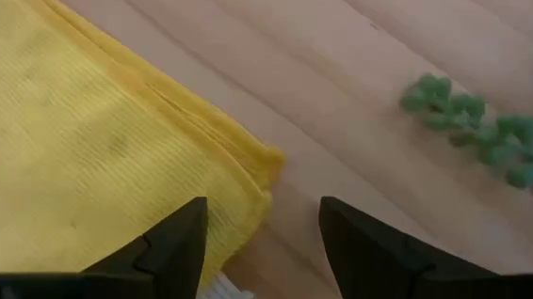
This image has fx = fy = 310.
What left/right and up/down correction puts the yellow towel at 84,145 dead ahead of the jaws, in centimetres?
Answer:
left by 7.5 cm, up by 1.6 cm
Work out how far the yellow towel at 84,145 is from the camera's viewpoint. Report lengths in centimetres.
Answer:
12.4 cm
